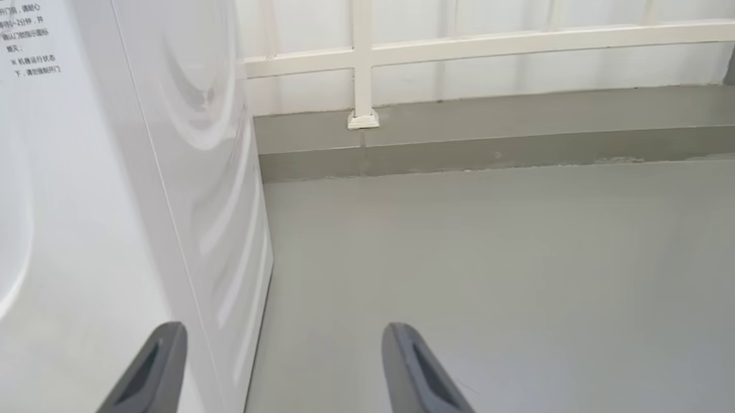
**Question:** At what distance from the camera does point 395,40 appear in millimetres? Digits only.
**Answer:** 1113

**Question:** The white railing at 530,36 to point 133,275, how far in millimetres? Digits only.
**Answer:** 952

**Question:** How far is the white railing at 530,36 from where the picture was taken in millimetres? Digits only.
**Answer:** 1074

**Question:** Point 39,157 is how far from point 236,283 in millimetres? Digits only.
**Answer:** 297

